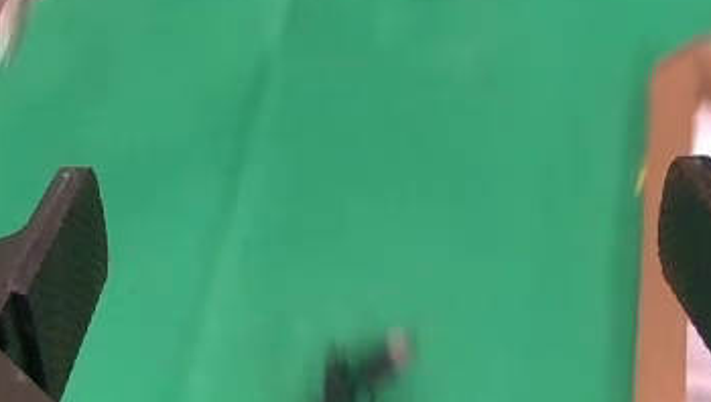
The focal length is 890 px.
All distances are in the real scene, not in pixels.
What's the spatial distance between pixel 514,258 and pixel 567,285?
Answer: 3.5 cm.
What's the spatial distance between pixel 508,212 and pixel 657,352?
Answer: 11.6 cm.
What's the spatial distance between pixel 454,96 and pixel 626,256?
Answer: 13.9 cm.
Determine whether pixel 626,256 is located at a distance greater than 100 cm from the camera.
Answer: No.
